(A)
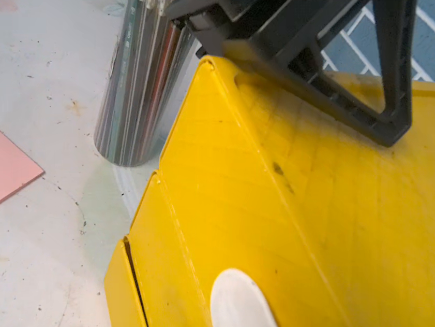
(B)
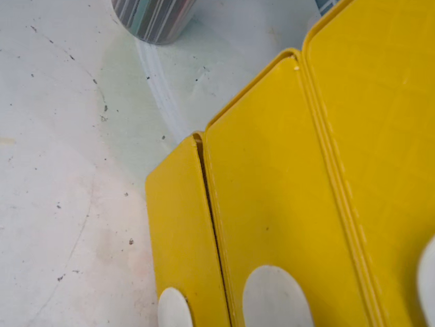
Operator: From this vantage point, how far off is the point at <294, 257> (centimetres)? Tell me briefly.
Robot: Depth: 13.5 centimetres.
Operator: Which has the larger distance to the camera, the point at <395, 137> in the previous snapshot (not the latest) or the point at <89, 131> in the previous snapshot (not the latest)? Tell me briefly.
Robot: The more distant is the point at <89, 131> in the previous snapshot (not the latest).
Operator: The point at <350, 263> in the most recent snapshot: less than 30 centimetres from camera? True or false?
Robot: True.
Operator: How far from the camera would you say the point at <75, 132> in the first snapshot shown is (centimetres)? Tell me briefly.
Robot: Depth: 38.3 centimetres.
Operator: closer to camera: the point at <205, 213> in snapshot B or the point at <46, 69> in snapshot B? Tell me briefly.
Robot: The point at <205, 213> in snapshot B is in front.
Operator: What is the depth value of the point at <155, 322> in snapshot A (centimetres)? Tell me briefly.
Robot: It's 19.2 centimetres away.
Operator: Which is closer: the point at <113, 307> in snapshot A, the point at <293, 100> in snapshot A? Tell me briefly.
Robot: The point at <293, 100> in snapshot A is in front.
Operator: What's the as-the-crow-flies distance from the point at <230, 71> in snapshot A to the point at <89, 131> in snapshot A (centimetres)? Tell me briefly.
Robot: Estimated: 29.3 centimetres.
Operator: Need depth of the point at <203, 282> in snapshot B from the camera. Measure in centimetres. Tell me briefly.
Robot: Roughly 18.1 centimetres.
